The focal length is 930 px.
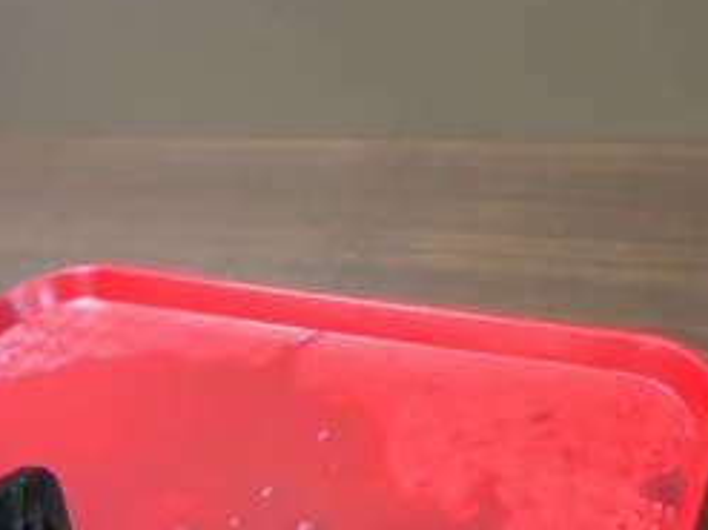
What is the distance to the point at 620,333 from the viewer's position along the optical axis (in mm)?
403

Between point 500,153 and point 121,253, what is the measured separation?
256mm

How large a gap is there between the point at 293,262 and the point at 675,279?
22.2 cm

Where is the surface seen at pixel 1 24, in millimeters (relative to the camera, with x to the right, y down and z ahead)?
(-289, -203, 820)

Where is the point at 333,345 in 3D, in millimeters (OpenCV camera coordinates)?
(-7, 38, 470)

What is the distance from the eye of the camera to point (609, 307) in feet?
1.48

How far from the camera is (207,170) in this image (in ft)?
2.36

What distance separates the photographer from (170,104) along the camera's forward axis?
78.4 centimetres

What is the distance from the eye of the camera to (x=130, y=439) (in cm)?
44.1

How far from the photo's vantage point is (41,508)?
99 mm

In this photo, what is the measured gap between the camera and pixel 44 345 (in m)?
0.53

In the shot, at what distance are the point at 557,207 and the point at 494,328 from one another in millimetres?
145

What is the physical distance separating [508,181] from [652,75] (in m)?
0.12

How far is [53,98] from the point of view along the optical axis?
83.9 centimetres

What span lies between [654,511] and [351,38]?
1.441 ft

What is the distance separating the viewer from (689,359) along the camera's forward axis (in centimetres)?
37.7

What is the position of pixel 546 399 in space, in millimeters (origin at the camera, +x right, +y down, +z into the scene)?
(83, 57, 397)
